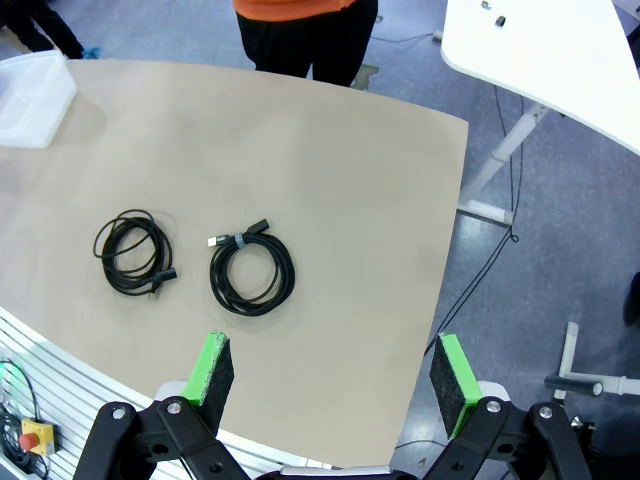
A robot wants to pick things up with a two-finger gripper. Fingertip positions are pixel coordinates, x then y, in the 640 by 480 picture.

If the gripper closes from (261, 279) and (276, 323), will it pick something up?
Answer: Yes

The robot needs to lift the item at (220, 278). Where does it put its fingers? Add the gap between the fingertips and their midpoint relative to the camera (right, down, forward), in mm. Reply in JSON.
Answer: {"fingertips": [[265, 267], [297, 256]], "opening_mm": 50, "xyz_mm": [-60, 19, 532]}

